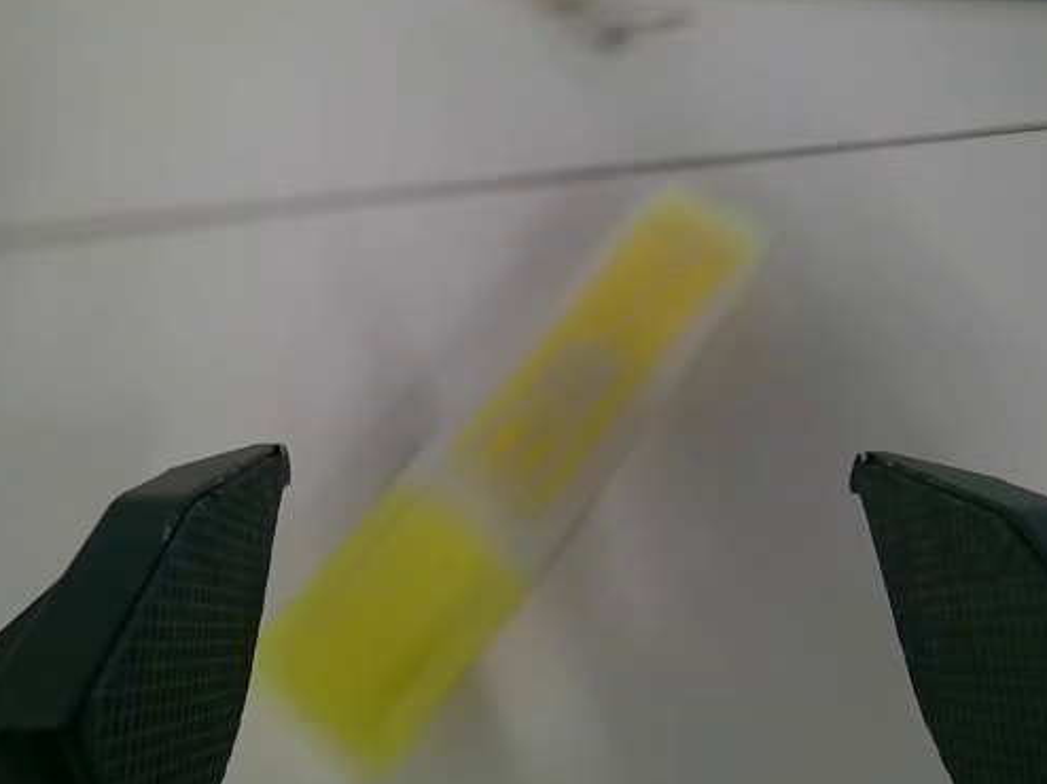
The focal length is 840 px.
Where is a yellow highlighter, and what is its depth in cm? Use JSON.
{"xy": [397, 613], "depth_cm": 12.4}
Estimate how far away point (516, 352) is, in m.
0.153
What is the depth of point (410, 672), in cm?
12.0
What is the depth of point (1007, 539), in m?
0.073
